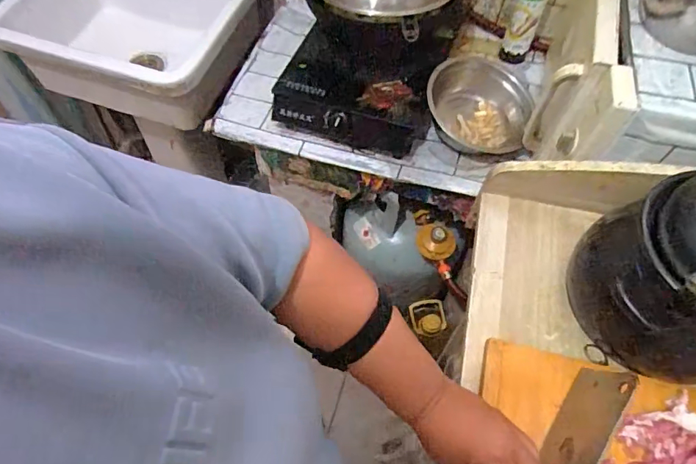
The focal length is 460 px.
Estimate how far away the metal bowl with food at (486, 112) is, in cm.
86.8
